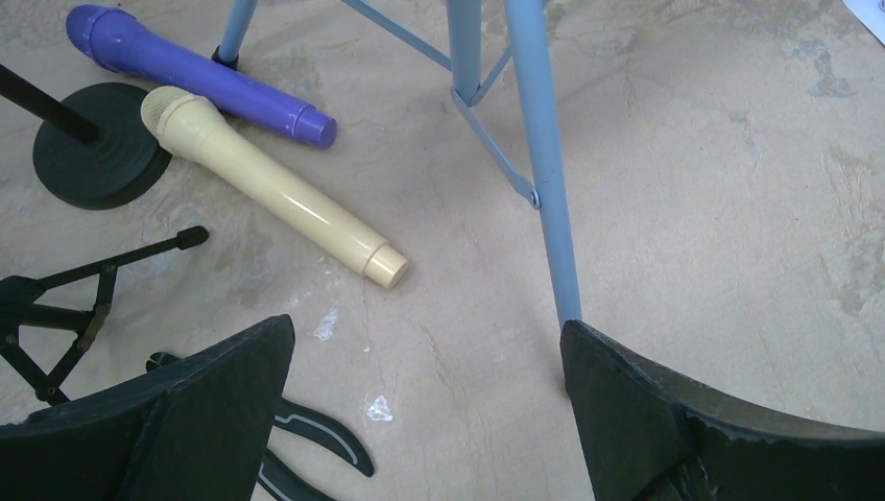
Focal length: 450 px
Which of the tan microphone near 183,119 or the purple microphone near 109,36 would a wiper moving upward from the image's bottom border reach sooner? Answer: the tan microphone
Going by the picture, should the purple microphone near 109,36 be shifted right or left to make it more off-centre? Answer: left
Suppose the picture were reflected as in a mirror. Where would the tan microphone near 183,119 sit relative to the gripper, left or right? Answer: right
